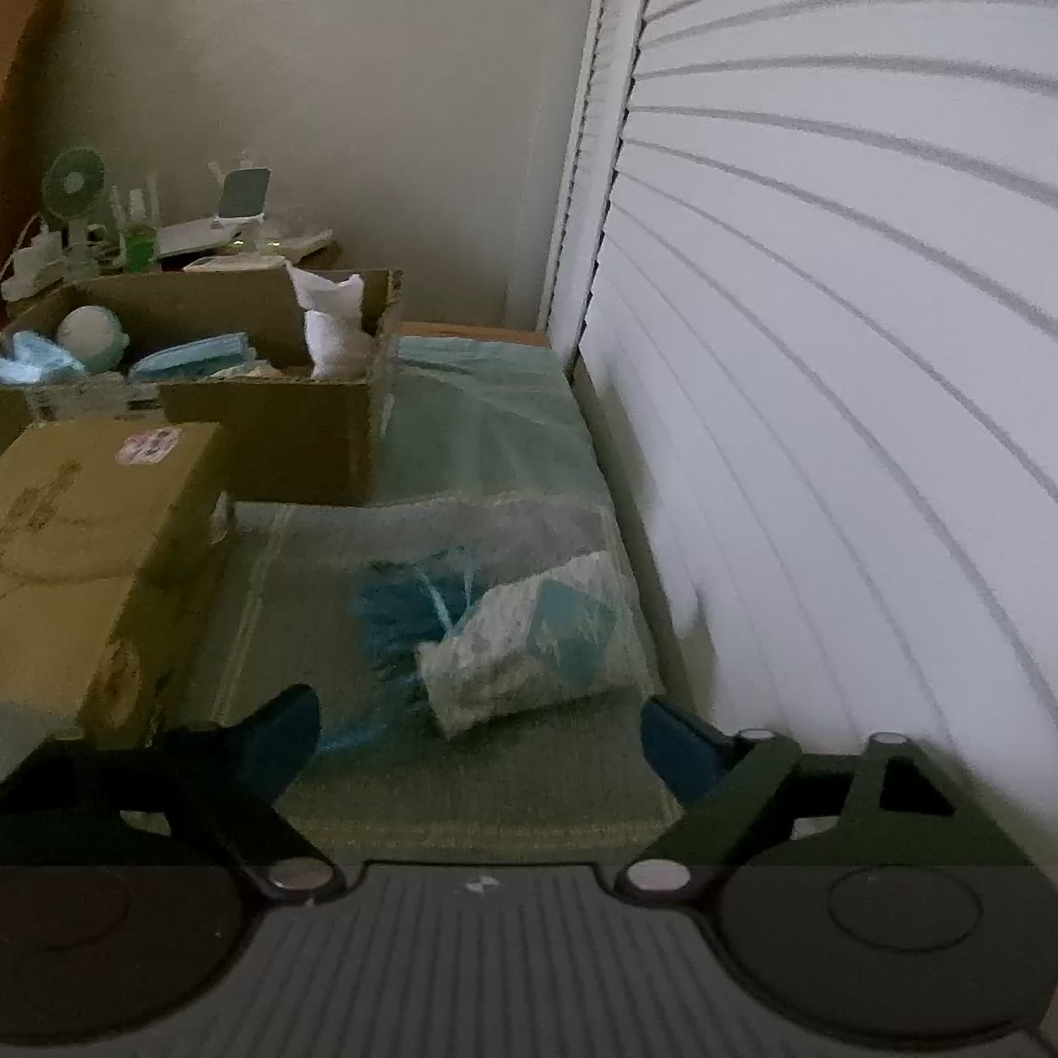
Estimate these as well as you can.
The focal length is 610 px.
Point to a white louvred door, then give the depth in mm.
Answer: <869, 408>, 127mm
Where in the image do you see the patterned white-and-teal pouch, and how far from the camera (in mm)?
Answer: <527, 644>, 179mm
